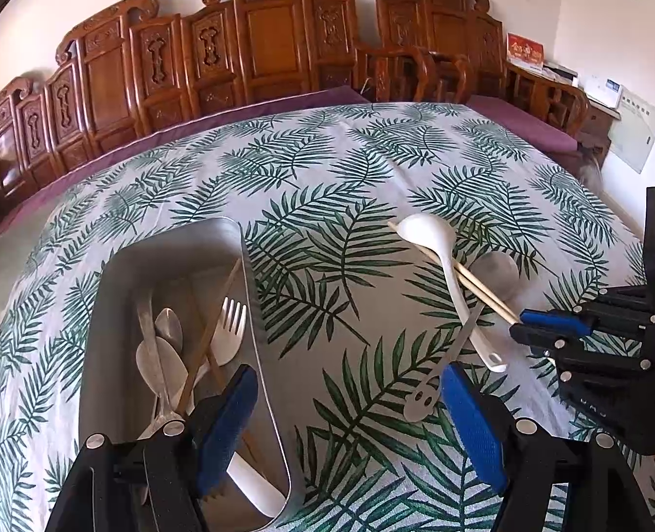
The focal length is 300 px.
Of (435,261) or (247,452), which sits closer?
(247,452)

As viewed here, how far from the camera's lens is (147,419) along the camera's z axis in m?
0.162

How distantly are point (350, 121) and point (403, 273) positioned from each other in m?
0.375

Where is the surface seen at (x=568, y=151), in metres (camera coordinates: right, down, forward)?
(0.919, -0.475, 0.820)

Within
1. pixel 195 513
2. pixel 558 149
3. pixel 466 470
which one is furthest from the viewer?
pixel 558 149

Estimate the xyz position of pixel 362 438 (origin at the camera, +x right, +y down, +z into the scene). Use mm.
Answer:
(20, 102, 155)

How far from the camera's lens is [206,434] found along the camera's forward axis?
7.0 cm

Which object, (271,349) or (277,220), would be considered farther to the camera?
(277,220)

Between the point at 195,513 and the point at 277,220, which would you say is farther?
the point at 277,220

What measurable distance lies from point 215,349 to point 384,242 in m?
0.172

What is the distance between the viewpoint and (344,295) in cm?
23.1

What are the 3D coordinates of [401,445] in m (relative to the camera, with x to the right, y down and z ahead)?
(0.042, 0.106, 0.150)

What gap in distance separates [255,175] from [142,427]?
317 millimetres

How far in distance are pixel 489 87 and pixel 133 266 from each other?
64.99 inches

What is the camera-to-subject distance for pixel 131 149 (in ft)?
2.891

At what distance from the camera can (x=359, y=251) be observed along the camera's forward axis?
26.4cm

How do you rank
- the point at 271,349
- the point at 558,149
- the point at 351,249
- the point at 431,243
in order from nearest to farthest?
the point at 271,349 < the point at 431,243 < the point at 351,249 < the point at 558,149

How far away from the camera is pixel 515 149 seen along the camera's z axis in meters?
0.441

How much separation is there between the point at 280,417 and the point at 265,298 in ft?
0.317

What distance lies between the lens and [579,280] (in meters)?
0.227

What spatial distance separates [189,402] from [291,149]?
37.0cm

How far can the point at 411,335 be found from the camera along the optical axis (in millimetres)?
203

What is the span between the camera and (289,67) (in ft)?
3.302
